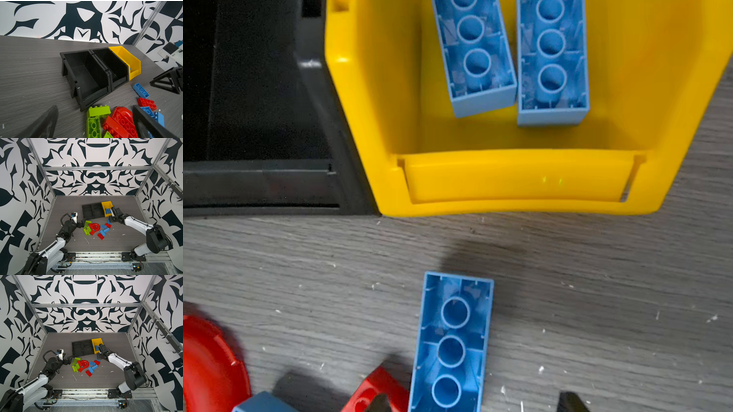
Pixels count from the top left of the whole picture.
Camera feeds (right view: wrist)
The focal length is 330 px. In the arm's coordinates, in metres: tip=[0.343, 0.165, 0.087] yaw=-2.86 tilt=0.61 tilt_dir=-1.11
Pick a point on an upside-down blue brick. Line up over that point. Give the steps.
Upside-down blue brick: at (452, 354)
Going straight down, the gripper lands at: (493, 346)
Gap right in the image ≈ -0.017 m
Gap up in the image ≈ 0.001 m
Image right, in the arm's axes = (cos(yaw), sin(yaw)) = (cos(-2.86), sin(-2.86)) = (-0.961, -0.278)
Image up, in the arm's axes = (-sin(yaw), cos(yaw)) = (0.278, -0.961)
Move = gap right * image right + gap up * image up = -0.017 * (-0.961, -0.278) + 0.001 * (0.278, -0.961) = (0.017, 0.004) m
Goal = tip + move = (0.343, 0.165) + (0.017, 0.004) = (0.360, 0.169) m
Distance to move = sqrt(0.017^2 + 0.004^2) = 0.017 m
Lined up before moving (within 0.02 m)? 0.017 < 0.02, so yes
